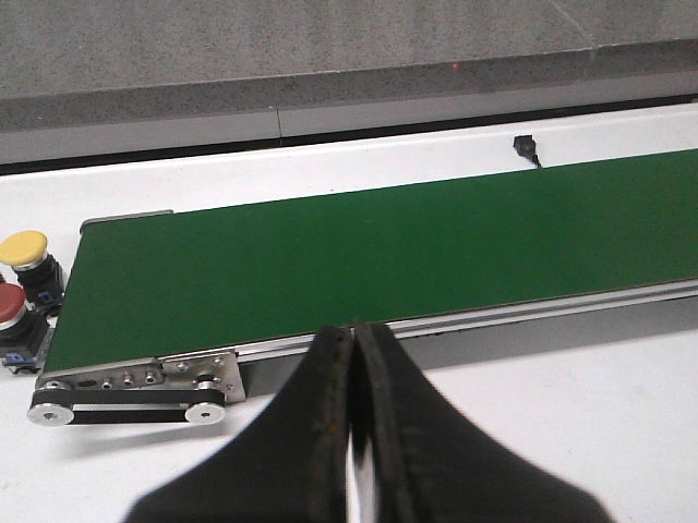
| sensor-to-small black plug at (526, 145) distance | 24.7 inches |
| the red button at (9, 306) camera distance | 15.7 inches |
| the yellow button at (24, 248) depth (from camera) | 17.3 inches |
| more distant: the surface at (653, 195) or the surface at (398, 497) | the surface at (653, 195) |
| the green belt at (360, 256) z-depth | 17.0 inches |
| measured depth of the surface at (397, 437) | 2.9 inches |
| the surface at (226, 484) depth (from camera) | 2.4 inches |
| the surface at (361, 219) distance from viewpoint | 18.2 inches |
